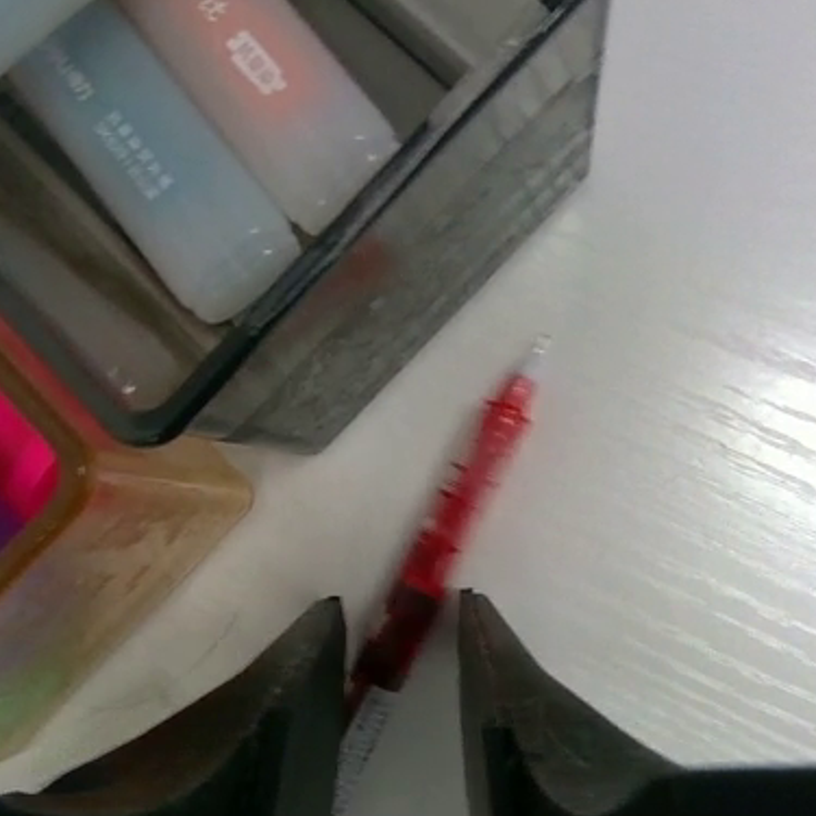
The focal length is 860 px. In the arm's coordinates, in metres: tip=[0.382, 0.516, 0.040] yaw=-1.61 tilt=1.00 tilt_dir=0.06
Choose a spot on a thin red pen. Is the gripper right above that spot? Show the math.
Thin red pen: at (471, 479)
Spot straight below the gripper: (404, 617)
Error right in the picture: about 0.012 m
Error up in the picture: about 0.023 m
Picture right, in the arm's axes = (cos(yaw), sin(yaw)) = (cos(-1.61), sin(-1.61)) = (-0.039, -0.999)
Picture up, in the arm's axes = (-sin(yaw), cos(yaw)) = (0.999, -0.039)
Move = error right * picture right + error up * picture up = 0.012 * (-0.039, -0.999) + 0.023 * (0.999, -0.039) = (0.023, -0.013) m
New position = tip + move = (0.382, 0.516) + (0.023, -0.013) = (0.405, 0.503) m
Distance to move = sqrt(0.023^2 + (-0.013)^2) = 0.026 m
Lined up (within 0.02 m)? 0.026 >= 0.02, so no
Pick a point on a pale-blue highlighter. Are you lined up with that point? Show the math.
Pale-blue highlighter: at (155, 164)
Spot straight below the gripper: (404, 617)
Error right in the picture: about -0.040 m
Error up in the picture: about 0.077 m
Picture right, in the arm's axes = (cos(yaw), sin(yaw)) = (cos(-1.61), sin(-1.61)) = (-0.039, -0.999)
Picture up, in the arm's axes = (-sin(yaw), cos(yaw)) = (0.999, -0.039)
Move = error right * picture right + error up * picture up = -0.040 * (-0.039, -0.999) + 0.077 * (0.999, -0.039) = (0.078, 0.037) m
New position = tip + move = (0.382, 0.516) + (0.078, 0.037) = (0.460, 0.553) m
Distance to move = sqrt(0.078^2 + 0.037^2) = 0.086 m
Lined up (within 0.02 m)? 0.086 >= 0.02, so no
